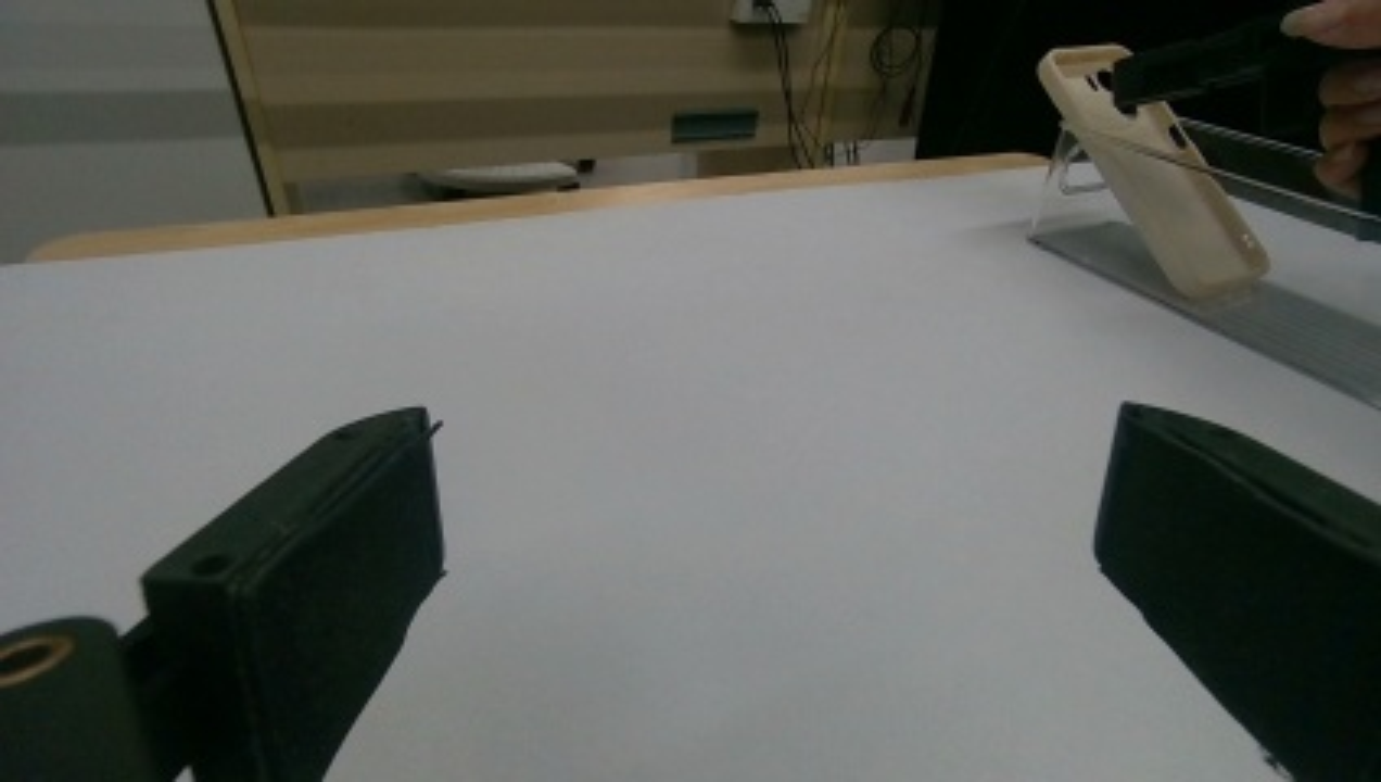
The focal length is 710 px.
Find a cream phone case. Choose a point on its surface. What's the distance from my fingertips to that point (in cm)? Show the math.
Where the fingertips would meet: pixel (751, 438), depth: about 11.4 cm
Cream phone case: pixel (1196, 232), depth: about 38.6 cm
Ahead = object depth - fingertip depth = 38.6 - 11.4 = 27.2 cm
Right of the fingertips: about 26.9 cm
Down from the fingertips: about -9.5 cm
Distance = sqrt(ahead^2 + right^2 + down^2) = sqrt(27.2^2 + 26.9^2 + (-9.5)^2) = 39.4 cm
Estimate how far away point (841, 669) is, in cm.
18.3
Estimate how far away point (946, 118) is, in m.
1.543
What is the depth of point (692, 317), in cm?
33.7
